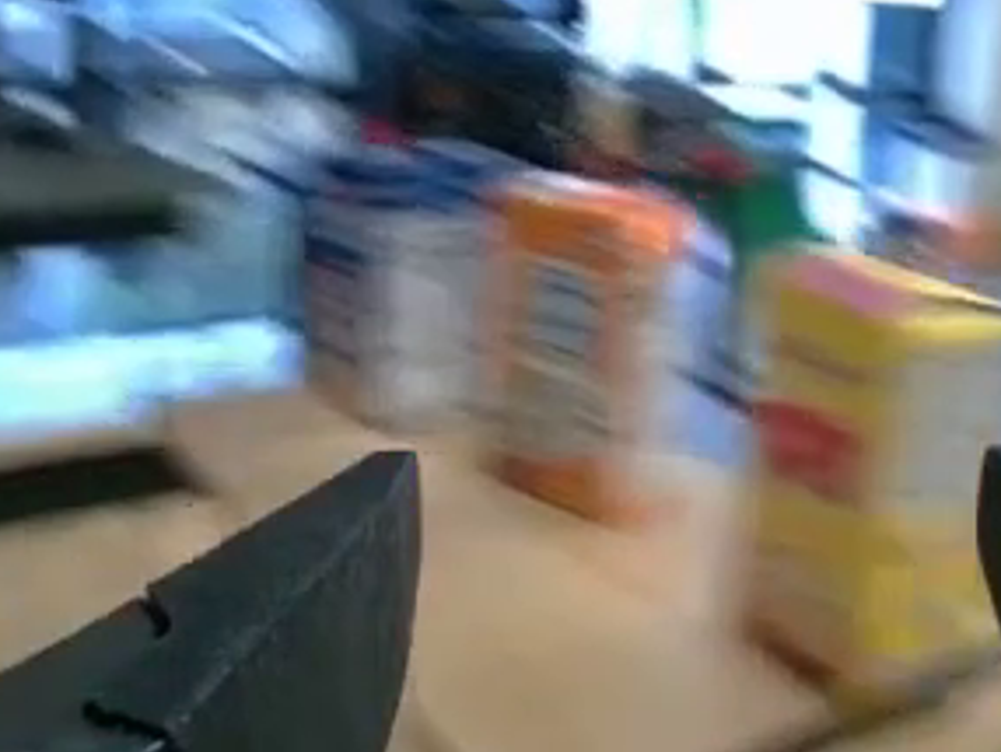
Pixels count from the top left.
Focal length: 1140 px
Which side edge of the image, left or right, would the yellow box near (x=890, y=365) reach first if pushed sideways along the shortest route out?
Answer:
right
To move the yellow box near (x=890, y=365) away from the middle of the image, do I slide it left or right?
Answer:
right
